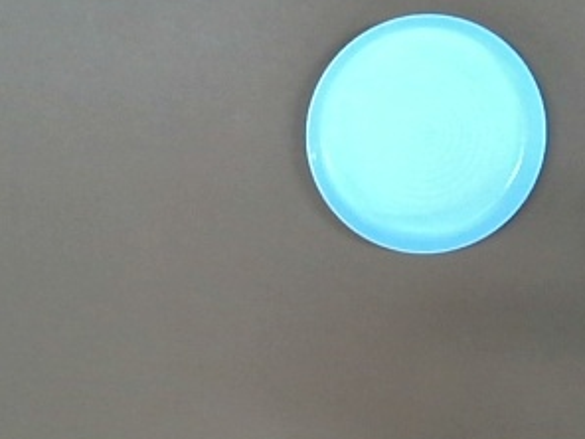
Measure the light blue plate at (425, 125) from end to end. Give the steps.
Physical span ≈ 18.6 cm
Edges: (307, 133), (546, 133)
Apparent span = 546 - 307 = 239 px
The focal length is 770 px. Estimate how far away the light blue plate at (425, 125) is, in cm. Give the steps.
Distance = focal length · physical span / apparent span = 770 · 18.6 / 239 = 59.9 cm
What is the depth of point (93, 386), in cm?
66.8
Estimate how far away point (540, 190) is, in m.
0.616
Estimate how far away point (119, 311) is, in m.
0.656
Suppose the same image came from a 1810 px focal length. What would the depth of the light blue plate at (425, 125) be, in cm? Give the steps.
Distance = focal length · physical span / apparent span = 1810 · 18.6 / 239 = 140.9 cm
